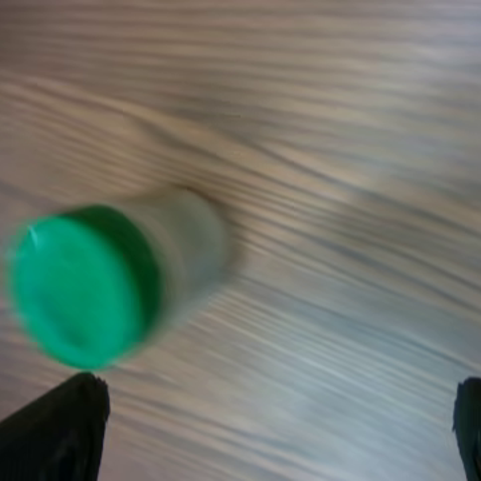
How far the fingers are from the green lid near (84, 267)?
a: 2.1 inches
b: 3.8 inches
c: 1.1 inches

b

